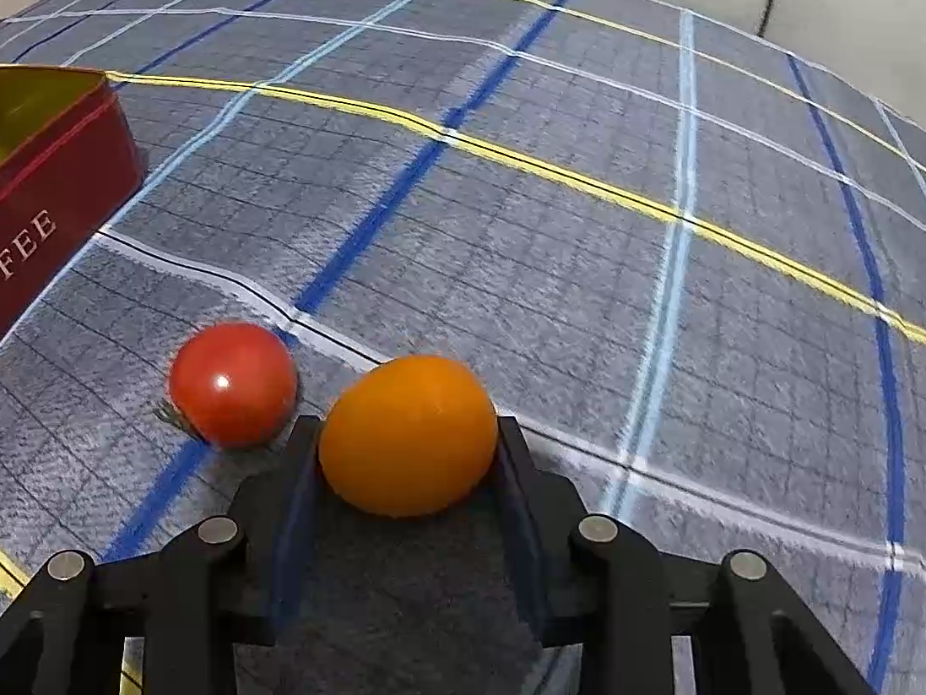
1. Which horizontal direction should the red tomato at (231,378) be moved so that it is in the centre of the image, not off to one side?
right
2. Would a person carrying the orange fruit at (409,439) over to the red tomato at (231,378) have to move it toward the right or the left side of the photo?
left
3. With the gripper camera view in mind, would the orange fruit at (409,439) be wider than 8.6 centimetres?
nope
